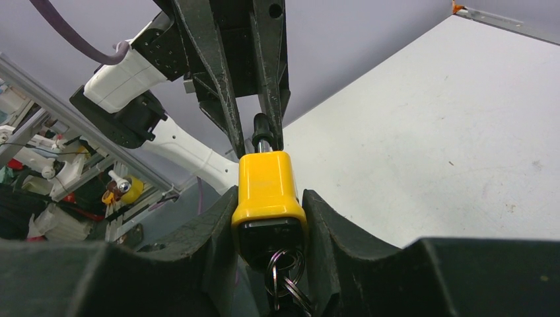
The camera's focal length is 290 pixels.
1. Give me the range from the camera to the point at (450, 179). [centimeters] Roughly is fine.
55 centimeters
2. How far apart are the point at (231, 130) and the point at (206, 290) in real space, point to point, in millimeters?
97 millimeters
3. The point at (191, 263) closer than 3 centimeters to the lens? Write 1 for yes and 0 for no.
0
